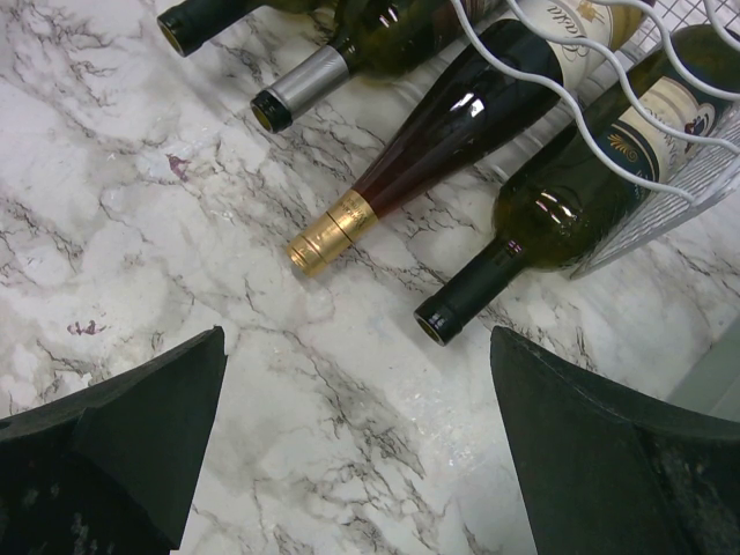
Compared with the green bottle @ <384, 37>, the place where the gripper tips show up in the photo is lower.
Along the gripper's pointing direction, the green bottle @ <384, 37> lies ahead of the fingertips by 24.7 cm.
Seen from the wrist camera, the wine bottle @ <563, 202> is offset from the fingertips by 12.5 cm right.
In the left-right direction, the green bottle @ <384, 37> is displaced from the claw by 1.5 cm right.
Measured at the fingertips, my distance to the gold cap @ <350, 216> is 16.5 cm.
